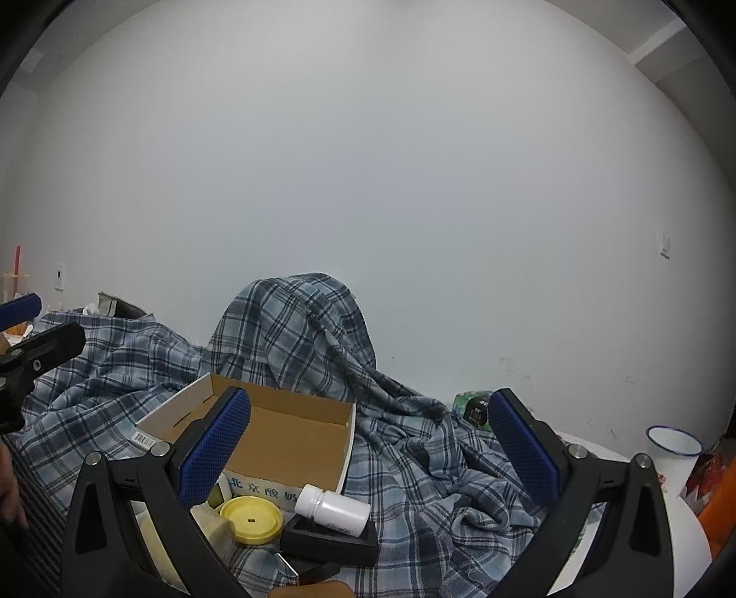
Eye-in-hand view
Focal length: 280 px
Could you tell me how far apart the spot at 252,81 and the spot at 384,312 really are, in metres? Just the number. 0.66
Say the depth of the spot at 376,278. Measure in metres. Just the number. 0.54
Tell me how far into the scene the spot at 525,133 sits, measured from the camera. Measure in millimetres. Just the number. 511
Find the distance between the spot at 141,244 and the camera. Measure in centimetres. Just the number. 52
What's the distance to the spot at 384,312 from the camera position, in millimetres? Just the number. 548
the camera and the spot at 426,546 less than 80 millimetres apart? Nope
